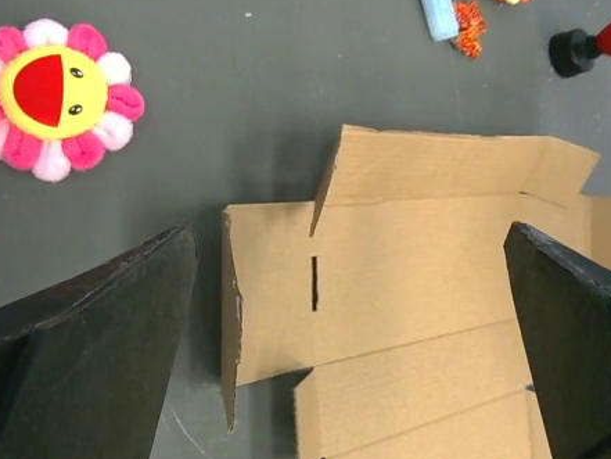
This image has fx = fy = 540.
**To make the centring error on the pink flower toy located at [50, 96] worse, should the camera be rotated right or left?
[A] left
[B] right**
B

**If someone blew on the pink flower toy located at [50, 96] from the side facing the middle of the photo, which way would it drift in the image, left or right?
[A] left
[B] right**
A

